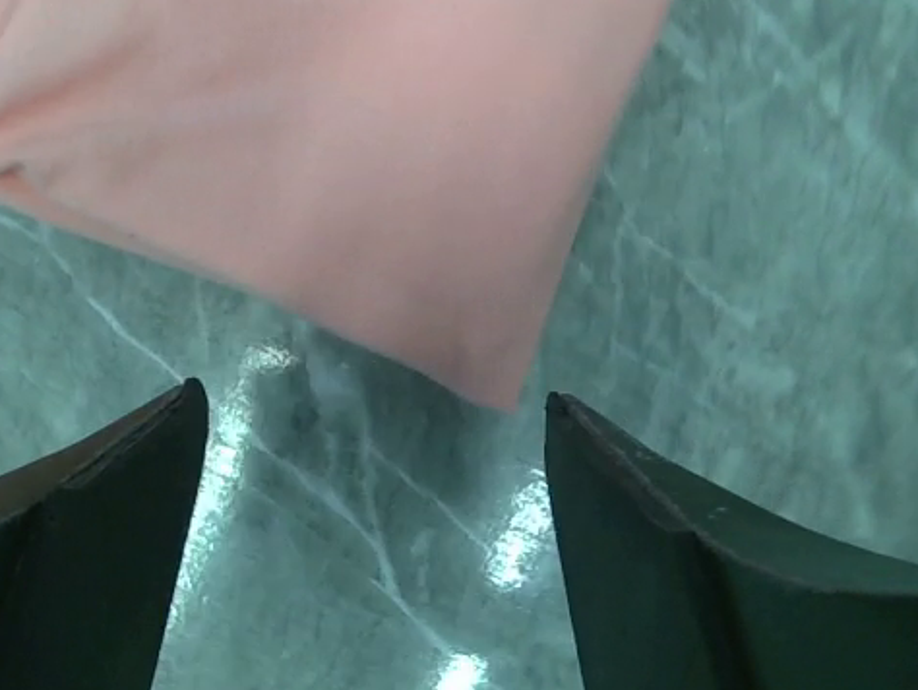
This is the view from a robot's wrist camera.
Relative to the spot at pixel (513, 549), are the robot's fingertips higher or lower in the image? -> higher
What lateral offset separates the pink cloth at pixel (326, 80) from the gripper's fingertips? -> left: 0.7 in
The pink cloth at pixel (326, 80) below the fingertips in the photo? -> no
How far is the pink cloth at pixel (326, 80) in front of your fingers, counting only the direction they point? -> 4.2 in
